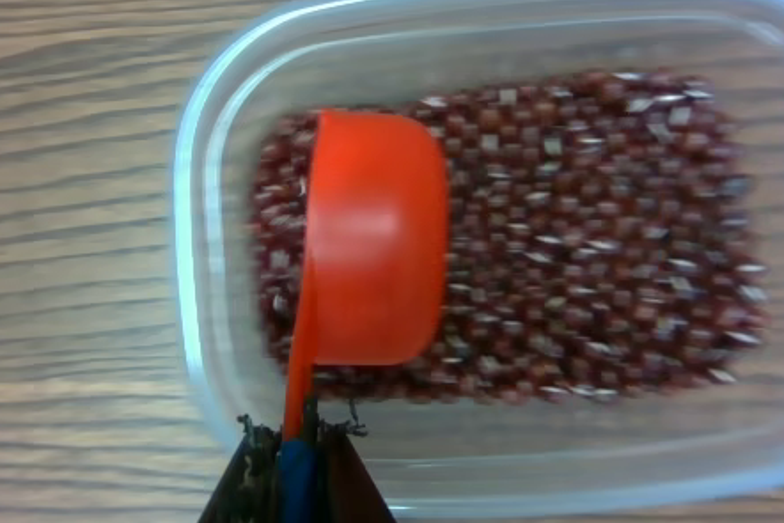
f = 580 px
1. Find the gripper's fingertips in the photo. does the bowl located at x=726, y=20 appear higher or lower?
Higher
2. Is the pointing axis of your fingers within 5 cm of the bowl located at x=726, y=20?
No
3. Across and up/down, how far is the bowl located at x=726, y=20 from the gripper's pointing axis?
9.5 cm right / 6.4 cm up
